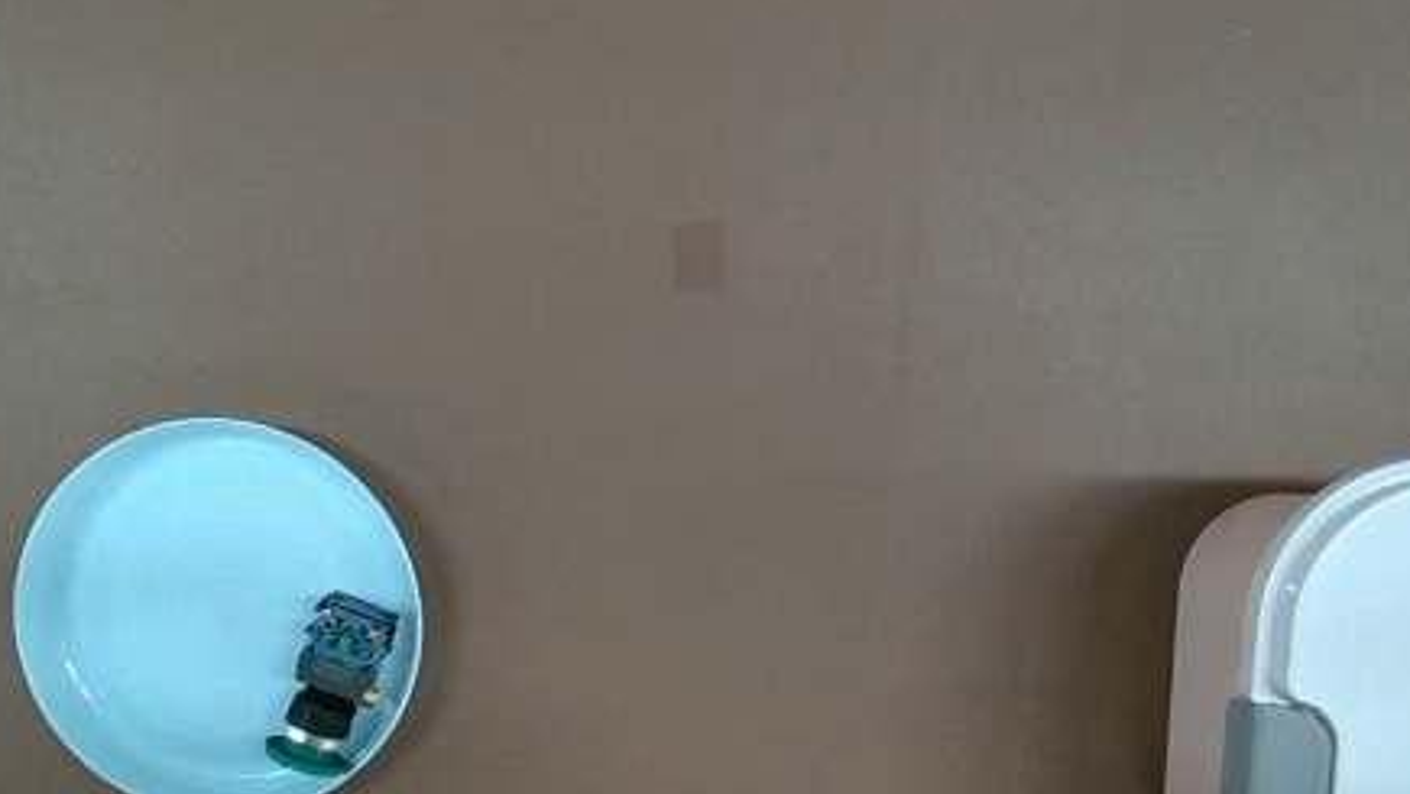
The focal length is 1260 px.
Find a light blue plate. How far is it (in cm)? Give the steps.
Position in the image: (179, 562)
Opposite edges: (14, 617), (419, 617)
Size in the image = 419 − 14 = 405 px
True size ≈ 18.0 cm
Distance from the camera = focal length × true size / size in the image = 1260 × 18.0 / 405 = 56.0 cm
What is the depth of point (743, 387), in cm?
57.7
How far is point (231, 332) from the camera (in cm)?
57.0
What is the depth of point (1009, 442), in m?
0.581
